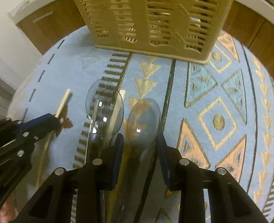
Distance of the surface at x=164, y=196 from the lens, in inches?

4.3in

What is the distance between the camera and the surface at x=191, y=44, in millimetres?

128mm

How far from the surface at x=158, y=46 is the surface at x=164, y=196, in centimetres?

17.6cm

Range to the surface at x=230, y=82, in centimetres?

13.7cm

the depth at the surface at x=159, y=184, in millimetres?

114mm

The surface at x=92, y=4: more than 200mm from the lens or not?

No

